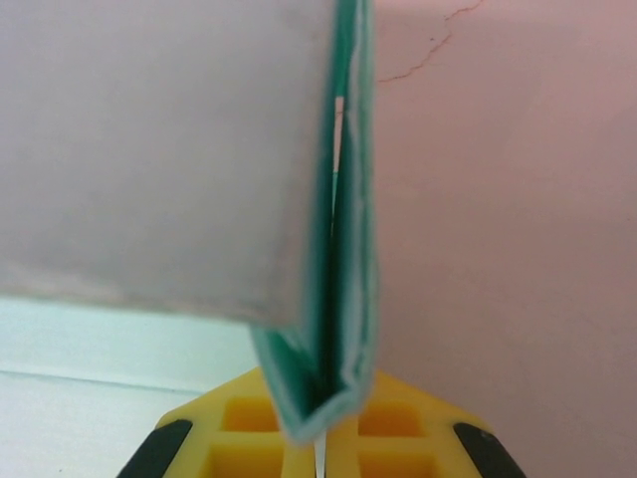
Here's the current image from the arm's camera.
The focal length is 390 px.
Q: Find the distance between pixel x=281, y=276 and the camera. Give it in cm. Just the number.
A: 12.5
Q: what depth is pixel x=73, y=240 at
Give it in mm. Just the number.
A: 142
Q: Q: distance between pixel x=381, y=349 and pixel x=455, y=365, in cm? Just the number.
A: 2.3
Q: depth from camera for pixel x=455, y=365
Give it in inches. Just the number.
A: 4.7
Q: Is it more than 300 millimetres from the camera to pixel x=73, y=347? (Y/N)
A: N
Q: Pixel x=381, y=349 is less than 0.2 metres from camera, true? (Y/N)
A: Y
